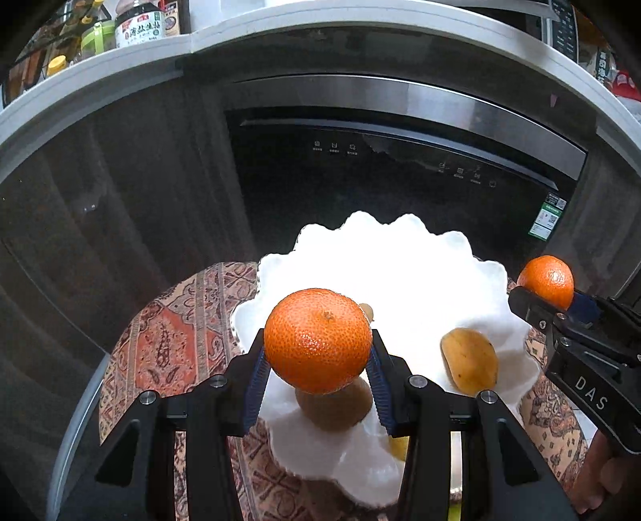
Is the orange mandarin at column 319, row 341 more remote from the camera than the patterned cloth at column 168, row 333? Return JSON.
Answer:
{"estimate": false}
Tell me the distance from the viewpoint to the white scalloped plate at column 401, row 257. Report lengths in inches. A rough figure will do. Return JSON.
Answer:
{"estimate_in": 11}
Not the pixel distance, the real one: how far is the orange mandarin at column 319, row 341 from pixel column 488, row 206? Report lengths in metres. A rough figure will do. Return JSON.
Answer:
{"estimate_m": 0.36}
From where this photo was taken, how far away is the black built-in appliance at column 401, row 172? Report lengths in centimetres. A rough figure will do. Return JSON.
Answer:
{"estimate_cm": 33}
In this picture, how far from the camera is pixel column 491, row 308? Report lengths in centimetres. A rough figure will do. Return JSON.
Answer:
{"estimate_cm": 22}
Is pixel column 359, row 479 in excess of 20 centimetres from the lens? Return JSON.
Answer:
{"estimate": false}
